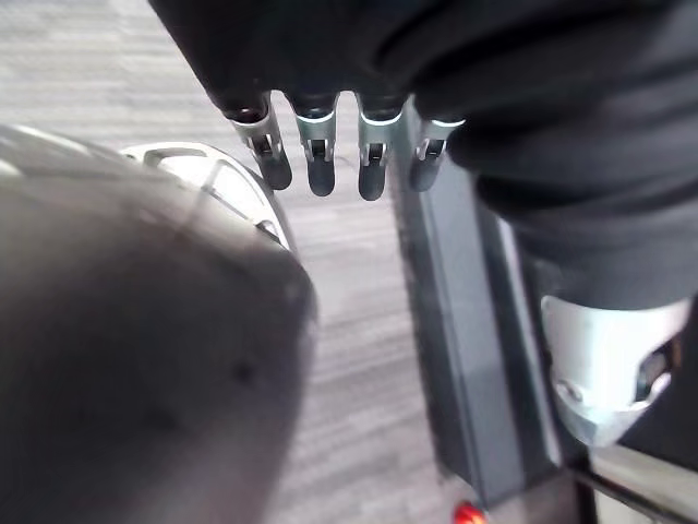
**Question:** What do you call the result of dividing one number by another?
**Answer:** The quotient

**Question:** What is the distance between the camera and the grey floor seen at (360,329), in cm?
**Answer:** about 63.8 cm

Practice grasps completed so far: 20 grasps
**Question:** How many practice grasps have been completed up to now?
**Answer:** 20 practice grasps have been completed so far.

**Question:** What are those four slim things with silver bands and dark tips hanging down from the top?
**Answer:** Robot fingers

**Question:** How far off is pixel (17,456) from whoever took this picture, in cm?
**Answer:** about 6.9 cm

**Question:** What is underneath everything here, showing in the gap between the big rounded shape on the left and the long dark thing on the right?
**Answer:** Floor

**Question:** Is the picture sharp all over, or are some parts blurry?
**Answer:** Some parts are blurry, especially the big dark shape on the left.

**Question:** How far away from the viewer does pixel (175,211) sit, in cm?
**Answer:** about 12.9 cm

